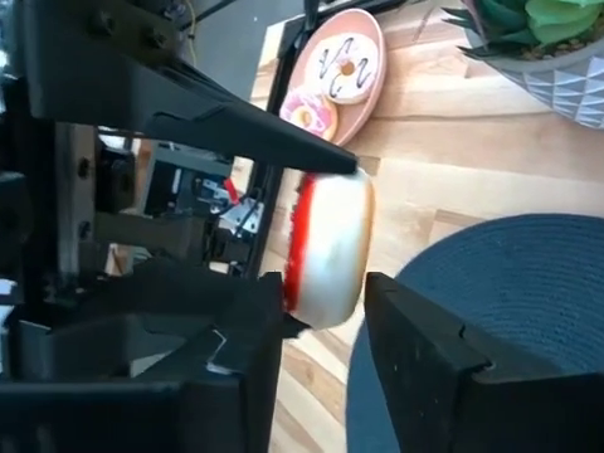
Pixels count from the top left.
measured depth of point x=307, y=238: 0.097 meters.
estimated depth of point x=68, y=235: 0.124 meters.
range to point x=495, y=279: 0.349 meters.
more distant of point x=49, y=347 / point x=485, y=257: Point x=485, y=257.
